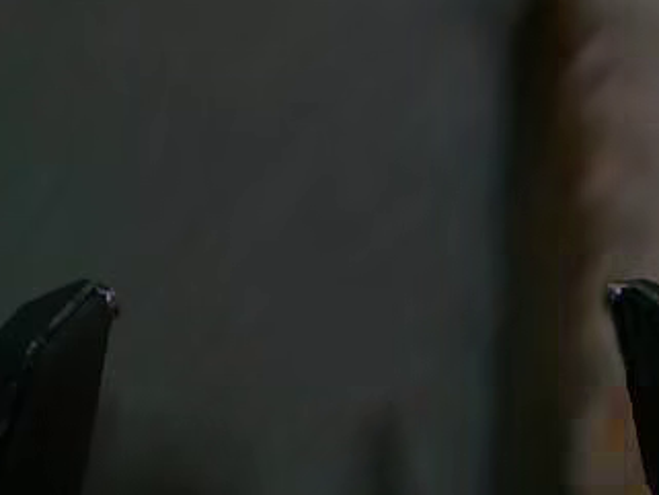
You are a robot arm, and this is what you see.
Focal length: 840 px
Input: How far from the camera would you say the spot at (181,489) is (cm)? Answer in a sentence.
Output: The spot at (181,489) sits 22.1cm from the camera.
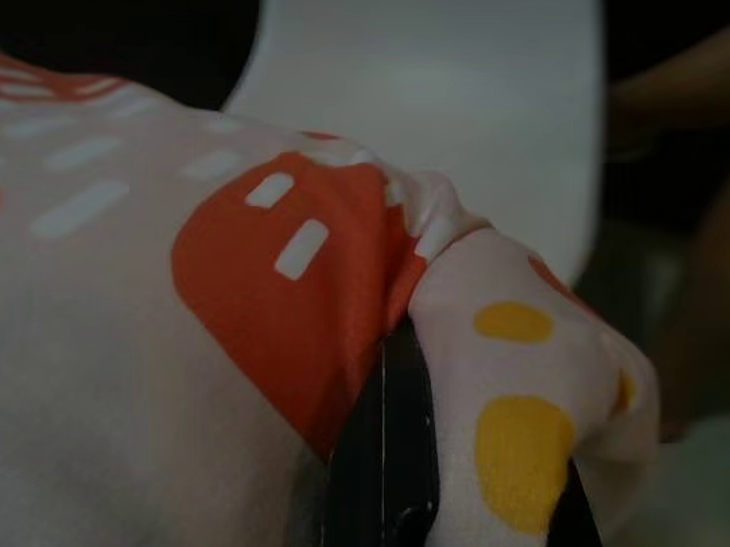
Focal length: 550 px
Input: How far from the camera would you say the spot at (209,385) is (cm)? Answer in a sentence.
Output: The spot at (209,385) sits 8.2cm from the camera.
